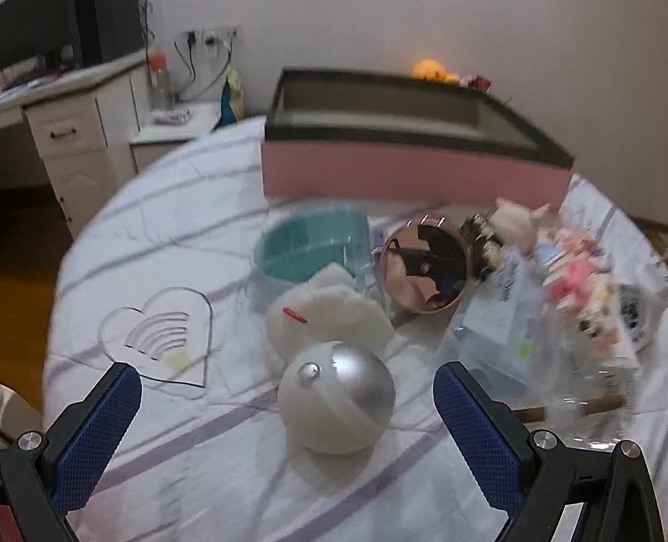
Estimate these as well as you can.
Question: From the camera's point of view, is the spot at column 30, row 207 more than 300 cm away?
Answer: Nope.

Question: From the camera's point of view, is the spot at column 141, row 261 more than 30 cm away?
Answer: Nope.

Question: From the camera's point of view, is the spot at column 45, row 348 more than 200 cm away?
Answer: Nope.

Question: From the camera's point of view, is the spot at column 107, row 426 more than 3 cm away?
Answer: Yep.

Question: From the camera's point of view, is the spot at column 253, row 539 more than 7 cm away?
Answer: Yep.

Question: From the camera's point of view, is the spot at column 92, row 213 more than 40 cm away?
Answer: Yep.

